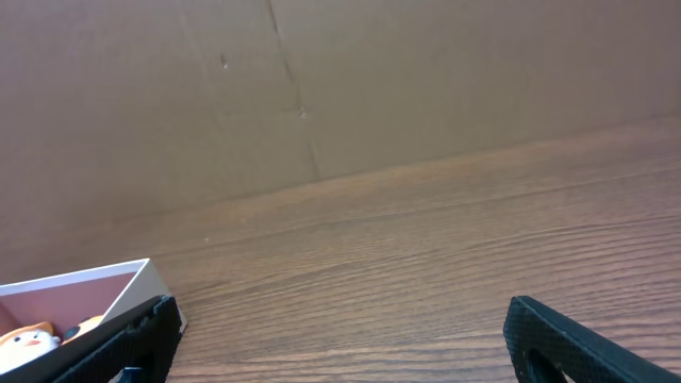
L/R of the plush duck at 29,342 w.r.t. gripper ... left
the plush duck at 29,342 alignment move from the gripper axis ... left: 0.311 meters; down: 0.211 meters
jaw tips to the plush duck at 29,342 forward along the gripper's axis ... 0.176 meters
